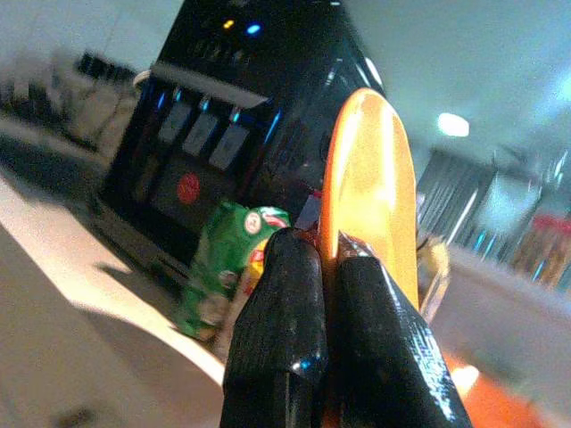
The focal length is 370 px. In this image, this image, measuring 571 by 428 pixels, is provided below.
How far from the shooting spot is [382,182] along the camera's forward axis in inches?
7.38

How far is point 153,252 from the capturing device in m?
0.478

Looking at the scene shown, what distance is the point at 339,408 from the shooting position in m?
0.066

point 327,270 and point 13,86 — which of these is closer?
point 327,270

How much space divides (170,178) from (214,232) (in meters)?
0.177

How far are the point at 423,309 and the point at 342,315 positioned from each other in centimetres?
53.7

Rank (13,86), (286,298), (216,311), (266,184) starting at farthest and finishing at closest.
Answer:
(13,86) → (266,184) → (216,311) → (286,298)

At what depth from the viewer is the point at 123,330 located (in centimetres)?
34.9

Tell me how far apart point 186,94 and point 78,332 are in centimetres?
33.5

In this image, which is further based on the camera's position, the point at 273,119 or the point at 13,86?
the point at 13,86

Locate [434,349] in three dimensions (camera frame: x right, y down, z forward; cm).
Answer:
(2.4, 2.3, 6.1)

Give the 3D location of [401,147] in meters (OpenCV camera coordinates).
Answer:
(0.059, -0.035, 0.191)

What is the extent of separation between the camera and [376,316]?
0.063 metres

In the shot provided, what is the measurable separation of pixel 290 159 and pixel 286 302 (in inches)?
17.12

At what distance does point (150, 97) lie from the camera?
0.549 metres

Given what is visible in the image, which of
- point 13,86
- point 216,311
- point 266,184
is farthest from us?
point 13,86

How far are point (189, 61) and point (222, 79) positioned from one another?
0.256 feet

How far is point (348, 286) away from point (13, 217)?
1.769 feet

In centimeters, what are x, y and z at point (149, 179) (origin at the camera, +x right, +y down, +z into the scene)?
(-20.8, -5.3, 54.2)

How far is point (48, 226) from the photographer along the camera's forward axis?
0.486 metres

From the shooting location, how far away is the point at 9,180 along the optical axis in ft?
1.880

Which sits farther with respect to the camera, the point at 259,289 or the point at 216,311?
the point at 216,311

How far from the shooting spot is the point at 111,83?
1.038 m
